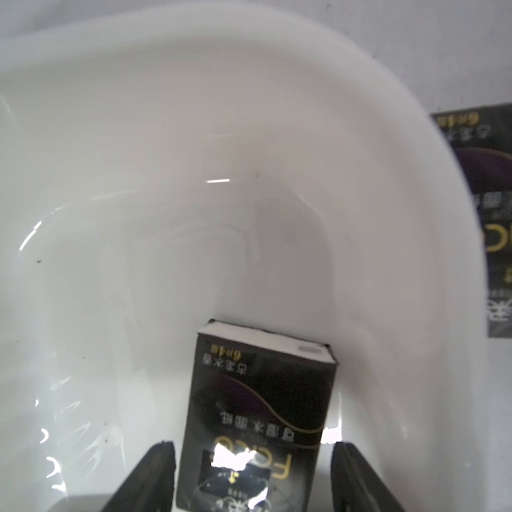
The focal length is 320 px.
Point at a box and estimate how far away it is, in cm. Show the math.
Pixel: (263, 375)
Edge pixels: (187, 417), (319, 444)
Span in pixels = sqrt((319 - 187)^2 + (444 - 417)^2) = 135 px
Real span ≈ 4.5 cm
Distance from the camera = focal length * real span / span in pixels = 320 * 4.5 / 135 = 10.7 cm
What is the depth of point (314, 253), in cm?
11.6
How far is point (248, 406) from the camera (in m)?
0.104
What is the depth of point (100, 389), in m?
0.134
